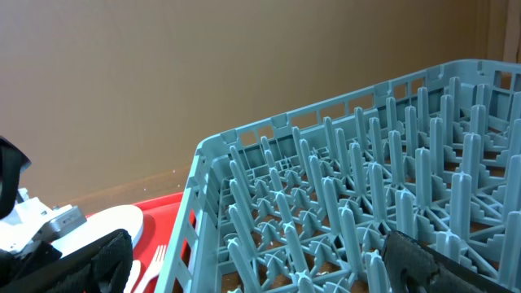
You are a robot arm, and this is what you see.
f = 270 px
**Question:** Along the gripper's pointing direction, how far is the fingertip plane from the white fork at pixel [151, 273]? (Unit: inches) Return JSON.
**Answer:** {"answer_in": 6.7}

**Question:** Horizontal and vertical move so the jaws point at the white fork at pixel [151, 273]? (Unit: inches) Return JSON. Use signs: + is left and up.
**Answer:** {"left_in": 5.6, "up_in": -8.9}

